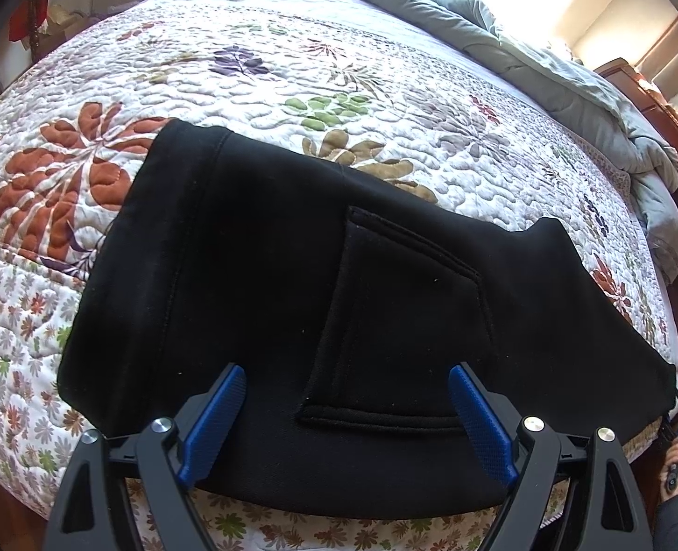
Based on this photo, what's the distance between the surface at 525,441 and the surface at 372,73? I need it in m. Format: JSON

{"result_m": 0.399}

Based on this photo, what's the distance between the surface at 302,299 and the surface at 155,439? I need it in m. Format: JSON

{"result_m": 0.078}

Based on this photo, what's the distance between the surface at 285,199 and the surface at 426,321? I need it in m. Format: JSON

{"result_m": 0.087}

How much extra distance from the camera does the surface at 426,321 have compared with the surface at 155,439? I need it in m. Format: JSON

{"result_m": 0.076}

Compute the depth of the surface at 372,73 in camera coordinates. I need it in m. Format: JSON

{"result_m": 0.307}

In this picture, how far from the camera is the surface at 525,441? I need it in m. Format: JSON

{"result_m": 0.059}

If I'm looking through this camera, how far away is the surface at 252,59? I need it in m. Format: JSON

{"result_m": 0.249}

